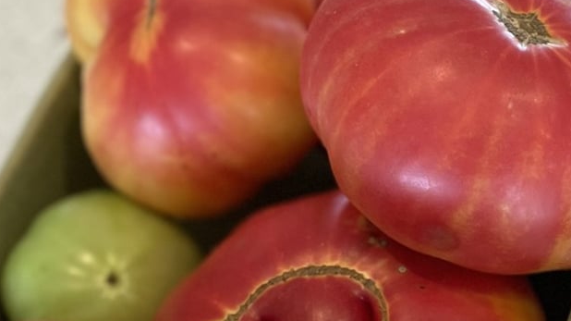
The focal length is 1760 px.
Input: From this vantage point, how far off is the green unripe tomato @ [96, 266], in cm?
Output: 51
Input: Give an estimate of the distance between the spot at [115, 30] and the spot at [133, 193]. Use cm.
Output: 5
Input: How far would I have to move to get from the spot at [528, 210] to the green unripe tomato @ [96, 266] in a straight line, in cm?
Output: 15
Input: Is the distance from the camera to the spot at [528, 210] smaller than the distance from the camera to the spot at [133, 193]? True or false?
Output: true
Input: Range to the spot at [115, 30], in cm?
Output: 49
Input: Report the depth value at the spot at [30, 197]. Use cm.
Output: 53
